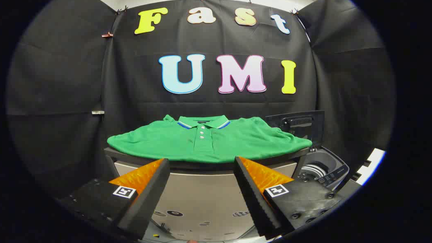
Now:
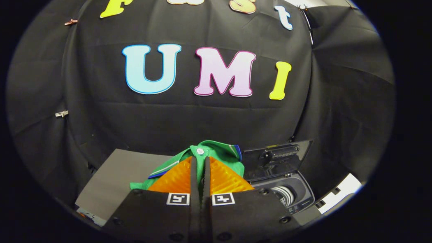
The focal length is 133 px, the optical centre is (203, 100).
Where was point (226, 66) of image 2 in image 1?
[241, 68]
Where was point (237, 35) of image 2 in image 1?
[246, 43]
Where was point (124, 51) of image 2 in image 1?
[160, 60]
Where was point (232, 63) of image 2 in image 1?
[245, 65]
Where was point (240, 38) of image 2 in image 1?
[249, 45]
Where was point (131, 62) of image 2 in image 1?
[166, 69]
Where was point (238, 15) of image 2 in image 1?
[243, 27]
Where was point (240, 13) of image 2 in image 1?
[245, 26]
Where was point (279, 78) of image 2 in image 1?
[287, 75]
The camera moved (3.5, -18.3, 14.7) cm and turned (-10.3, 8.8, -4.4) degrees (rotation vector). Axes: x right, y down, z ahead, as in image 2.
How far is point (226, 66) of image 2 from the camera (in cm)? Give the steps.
In image 1: (241, 68)
Lens distortion: too large to triangulate
Depth by eye ≈ 72.3 cm
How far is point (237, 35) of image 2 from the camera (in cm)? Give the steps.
In image 1: (246, 43)
Lens distortion: too large to triangulate
Depth by eye ≈ 68.1 cm
